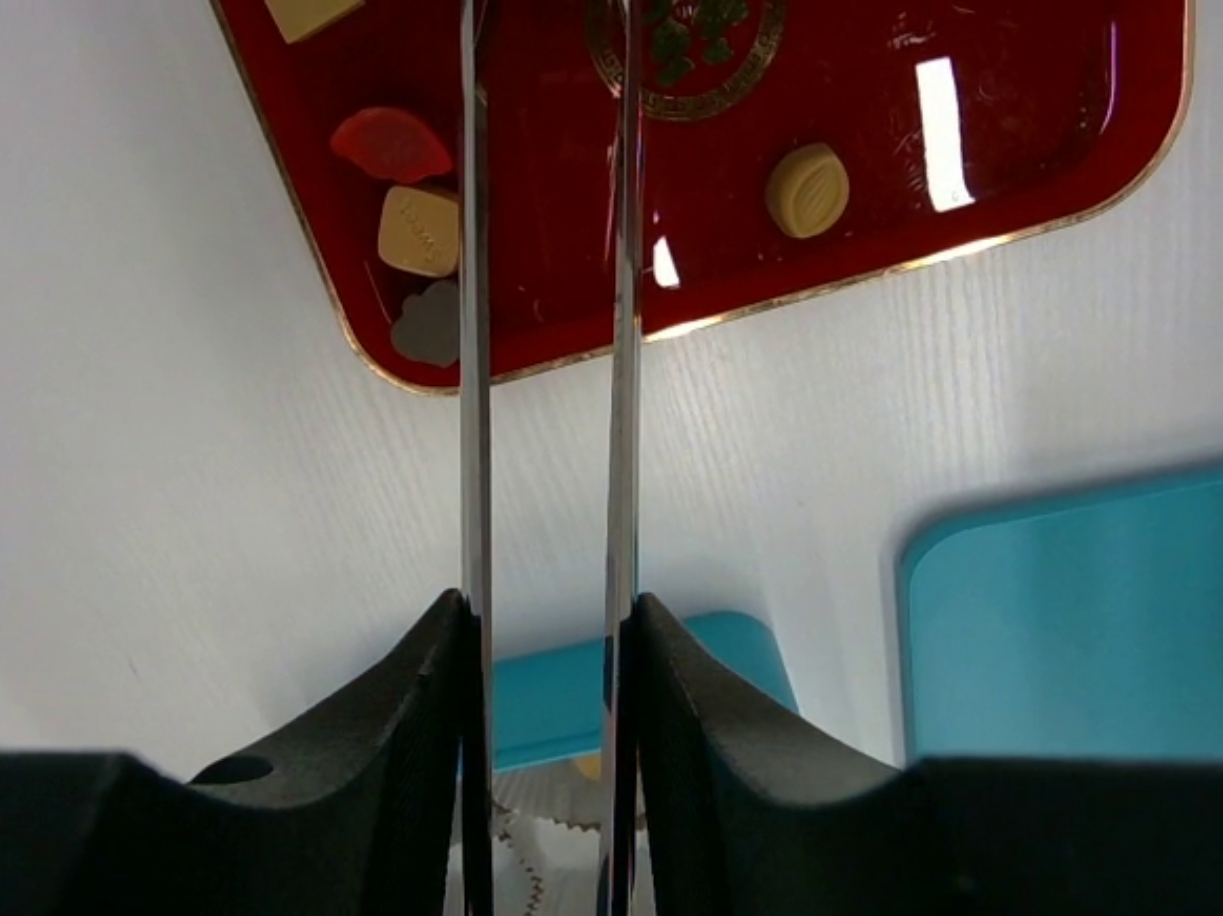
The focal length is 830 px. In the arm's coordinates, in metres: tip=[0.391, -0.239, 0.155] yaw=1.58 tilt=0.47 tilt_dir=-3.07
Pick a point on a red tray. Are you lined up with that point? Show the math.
Red tray: at (1072, 89)
Spot straight below the gripper: (567, 398)
Gap right in the image ~ 0.142 m
Gap up in the image ~ 0.094 m
Image right, in the arm's axes = (cos(yaw), sin(yaw)) = (cos(1.58), sin(1.58)) = (-0.009, 1.000)
Image up, in the arm's axes = (-sin(yaw), cos(yaw)) = (-1.000, -0.009)
Move = gap right * image right + gap up * image up = 0.142 * (-0.009, 1.000) + 0.094 * (-1.000, -0.009) = (-0.095, 0.141) m
Target = tip + move = (0.391, -0.239) + (-0.095, 0.141) = (0.296, -0.098) m
Length of the move = sqrt((-0.095)**2 + 0.141**2) = 0.170 m
Lined up (within 0.02 m)? 0.170 >= 0.02, so no
